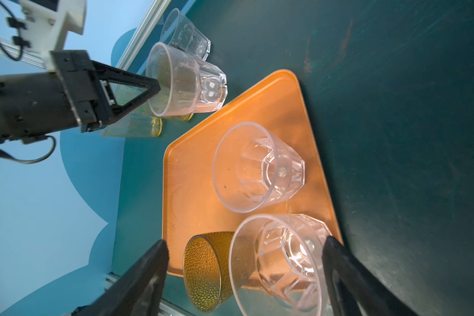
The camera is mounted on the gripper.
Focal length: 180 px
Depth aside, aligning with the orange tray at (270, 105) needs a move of 4.8 cm to the right and 1.5 cm up.
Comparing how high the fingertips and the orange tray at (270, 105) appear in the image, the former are lower.
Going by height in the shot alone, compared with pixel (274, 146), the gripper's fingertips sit lower.
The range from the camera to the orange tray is 27.9 cm.
